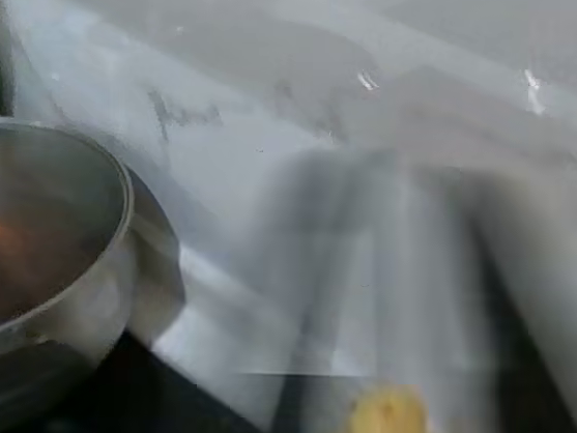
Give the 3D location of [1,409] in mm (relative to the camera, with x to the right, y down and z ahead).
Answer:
(-181, 122, 439)

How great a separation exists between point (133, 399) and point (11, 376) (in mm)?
100

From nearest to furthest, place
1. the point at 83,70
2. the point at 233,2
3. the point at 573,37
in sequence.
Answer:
the point at 573,37
the point at 233,2
the point at 83,70

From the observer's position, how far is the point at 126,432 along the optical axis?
48.1cm

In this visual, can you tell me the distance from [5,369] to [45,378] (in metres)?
0.033

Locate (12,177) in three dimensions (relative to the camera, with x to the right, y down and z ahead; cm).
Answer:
(-20.7, -3.0, 52.0)

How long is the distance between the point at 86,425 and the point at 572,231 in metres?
0.351

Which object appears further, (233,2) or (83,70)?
(83,70)

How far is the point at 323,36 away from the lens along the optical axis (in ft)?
1.323

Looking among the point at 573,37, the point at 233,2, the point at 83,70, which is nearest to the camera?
the point at 573,37

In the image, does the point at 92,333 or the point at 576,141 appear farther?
the point at 92,333

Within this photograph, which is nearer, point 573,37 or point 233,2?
point 573,37

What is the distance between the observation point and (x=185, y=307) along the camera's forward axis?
1.852ft

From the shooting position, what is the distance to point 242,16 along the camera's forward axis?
0.440 meters

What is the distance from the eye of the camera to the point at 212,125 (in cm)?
50.2

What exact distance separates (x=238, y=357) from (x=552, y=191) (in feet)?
0.920

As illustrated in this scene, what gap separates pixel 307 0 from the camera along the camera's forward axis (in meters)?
0.399

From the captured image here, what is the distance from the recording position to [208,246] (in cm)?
55.8

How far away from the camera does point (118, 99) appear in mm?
568

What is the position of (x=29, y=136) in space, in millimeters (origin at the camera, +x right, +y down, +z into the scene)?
(-204, -64, 544)

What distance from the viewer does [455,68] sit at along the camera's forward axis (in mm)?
348

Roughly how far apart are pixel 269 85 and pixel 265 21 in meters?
0.043

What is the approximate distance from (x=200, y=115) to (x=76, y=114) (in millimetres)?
169
